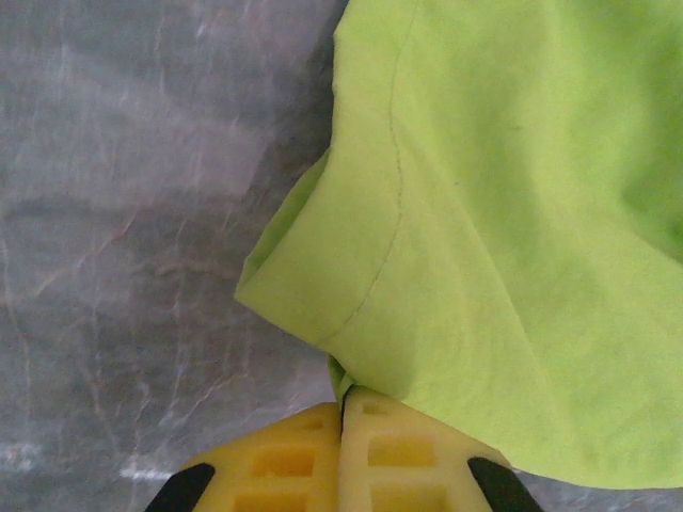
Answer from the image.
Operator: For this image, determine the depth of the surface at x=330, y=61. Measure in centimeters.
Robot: 12.8
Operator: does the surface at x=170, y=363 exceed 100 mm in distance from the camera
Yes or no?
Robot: Yes
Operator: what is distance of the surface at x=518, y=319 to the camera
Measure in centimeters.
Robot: 14.7
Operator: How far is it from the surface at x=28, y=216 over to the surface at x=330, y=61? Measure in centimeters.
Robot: 9.3
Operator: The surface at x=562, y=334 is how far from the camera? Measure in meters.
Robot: 0.154
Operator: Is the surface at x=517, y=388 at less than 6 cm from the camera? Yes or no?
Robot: No
